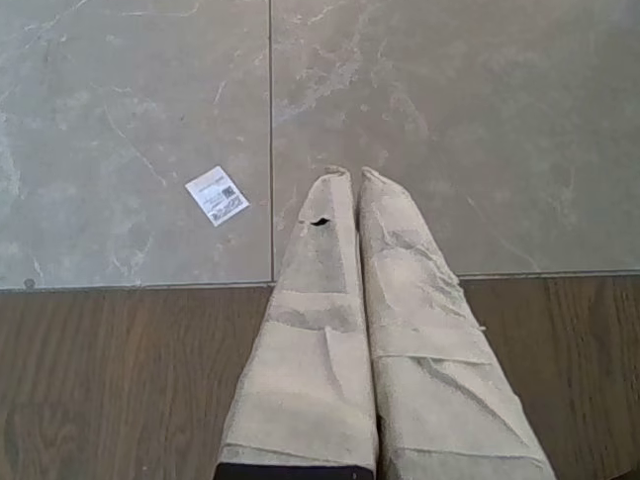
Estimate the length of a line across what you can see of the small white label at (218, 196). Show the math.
True span ≈ 6.6 cm
Opposite edges: (203, 175), (232, 216)
Span in the image = √((232 − 203)² + (216 − 175)²) = 50 px
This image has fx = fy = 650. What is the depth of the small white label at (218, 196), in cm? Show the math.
Depth = focal length × true span ÷ span in the image = 650 × 6.6 ÷ 50 = 85.8 cm
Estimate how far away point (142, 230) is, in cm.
78.0
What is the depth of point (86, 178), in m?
0.812
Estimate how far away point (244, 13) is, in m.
0.941
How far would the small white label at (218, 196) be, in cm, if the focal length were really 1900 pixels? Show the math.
Depth = focal length × true span ÷ span in the image = 1900 × 6.6 ÷ 50 = 250.8 cm
